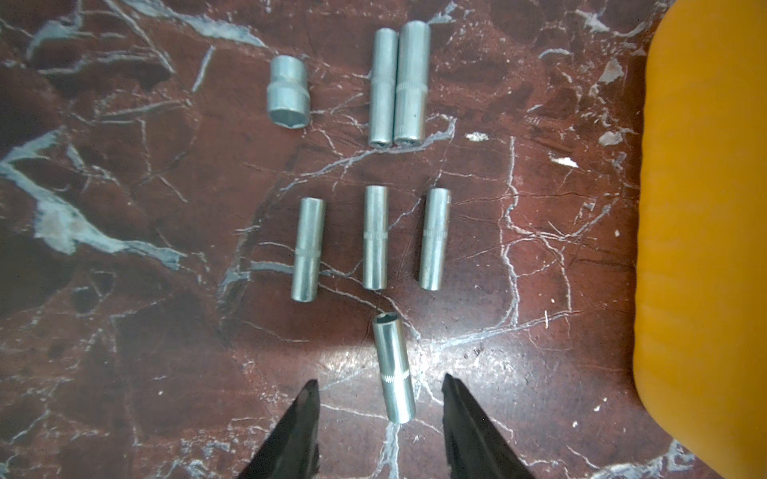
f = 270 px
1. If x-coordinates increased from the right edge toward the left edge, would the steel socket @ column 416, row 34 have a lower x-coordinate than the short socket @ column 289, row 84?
yes
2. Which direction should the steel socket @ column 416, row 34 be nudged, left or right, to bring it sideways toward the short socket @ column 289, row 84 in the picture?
left
